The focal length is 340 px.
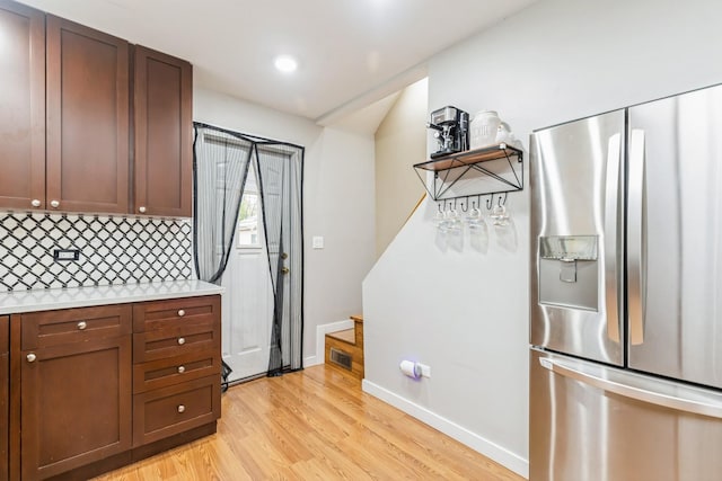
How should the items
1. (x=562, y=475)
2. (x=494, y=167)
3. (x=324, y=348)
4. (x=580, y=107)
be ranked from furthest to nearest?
1. (x=324, y=348)
2. (x=494, y=167)
3. (x=580, y=107)
4. (x=562, y=475)

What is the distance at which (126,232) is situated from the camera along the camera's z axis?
2.44 m

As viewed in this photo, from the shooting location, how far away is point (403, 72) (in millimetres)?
2590

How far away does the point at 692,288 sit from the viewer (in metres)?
1.13

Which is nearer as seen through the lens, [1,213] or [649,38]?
[649,38]

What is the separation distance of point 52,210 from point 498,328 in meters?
2.60

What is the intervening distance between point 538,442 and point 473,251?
1009mm

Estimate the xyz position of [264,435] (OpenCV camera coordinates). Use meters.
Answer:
(-0.62, 1.25, 2.21)

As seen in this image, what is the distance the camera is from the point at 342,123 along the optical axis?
3703 millimetres

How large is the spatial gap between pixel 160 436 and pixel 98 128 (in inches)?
73.5

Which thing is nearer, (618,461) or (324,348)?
(618,461)

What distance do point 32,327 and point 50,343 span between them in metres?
0.11

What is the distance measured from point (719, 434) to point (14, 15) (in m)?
3.53

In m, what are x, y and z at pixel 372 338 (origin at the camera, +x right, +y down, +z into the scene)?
(0.10, 0.80, 2.81)

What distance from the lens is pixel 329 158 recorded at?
3.65 metres

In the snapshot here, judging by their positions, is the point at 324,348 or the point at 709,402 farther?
the point at 324,348

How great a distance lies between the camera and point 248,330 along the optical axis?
3.12 m

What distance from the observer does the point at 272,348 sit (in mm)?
3217

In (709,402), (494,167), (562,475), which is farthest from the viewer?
(494,167)

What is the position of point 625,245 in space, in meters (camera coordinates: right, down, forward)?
(0.98, 0.02, 1.28)

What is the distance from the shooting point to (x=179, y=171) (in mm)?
2402

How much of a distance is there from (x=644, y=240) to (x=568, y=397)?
2.24 ft

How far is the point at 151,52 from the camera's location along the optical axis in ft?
7.46
